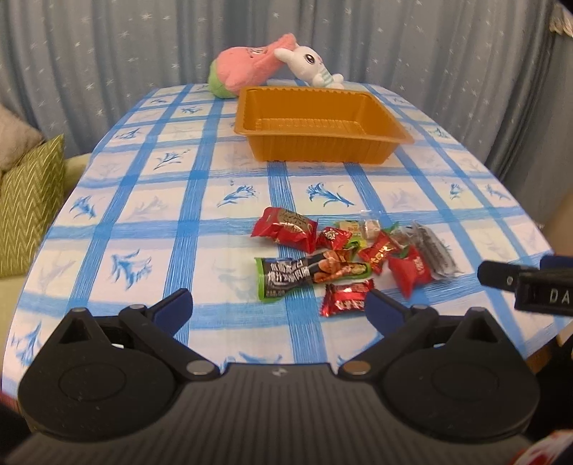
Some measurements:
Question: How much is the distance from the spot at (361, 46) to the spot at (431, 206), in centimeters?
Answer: Best guess: 74.0 centimeters.

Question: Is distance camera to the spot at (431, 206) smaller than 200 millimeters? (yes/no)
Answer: no

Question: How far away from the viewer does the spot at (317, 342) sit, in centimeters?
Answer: It's 21.0 centimeters away.

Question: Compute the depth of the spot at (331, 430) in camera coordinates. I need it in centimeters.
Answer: Maybe 4.0 centimeters.

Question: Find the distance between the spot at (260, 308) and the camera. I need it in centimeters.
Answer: That's 23.2 centimeters.

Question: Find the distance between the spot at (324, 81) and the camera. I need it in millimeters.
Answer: Around 574 millimeters.

